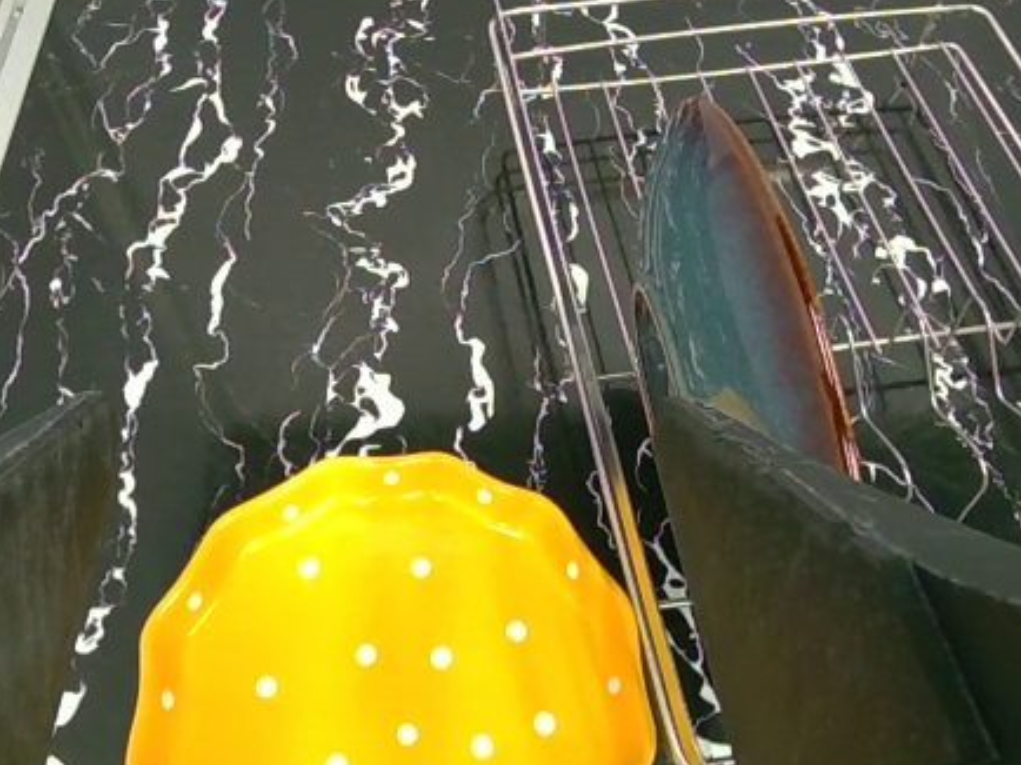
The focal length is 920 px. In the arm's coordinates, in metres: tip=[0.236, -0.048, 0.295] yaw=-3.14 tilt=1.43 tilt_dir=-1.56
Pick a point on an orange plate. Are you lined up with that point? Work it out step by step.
Orange plate: pixel (389, 655)
Where the gripper would land if lowered vertically: (419, 691)
Gap right in the picture ≈ -0.012 m
Gap up in the picture ≈ 0.014 m
Picture right, in the arm's axes = (cos(yaw), sin(yaw)) = (cos(-3.14), sin(-3.14)) = (-1.000, -0.002)
Picture up, in the arm's axes = (-sin(yaw), cos(yaw)) = (0.002, -1.000)
Move = gap right * picture right + gap up * picture up = -0.012 * (-1.000, -0.002) + 0.014 * (0.002, -1.000) = (0.012, -0.014) m
Goal = tip + move = (0.236, -0.048) + (0.012, -0.014) = (0.248, -0.062) m
Length of the move = sqrt(0.012^2 + (-0.014)^2) = 0.018 m
Lined up (within 0.02 m)? 0.018 < 0.02, so yes
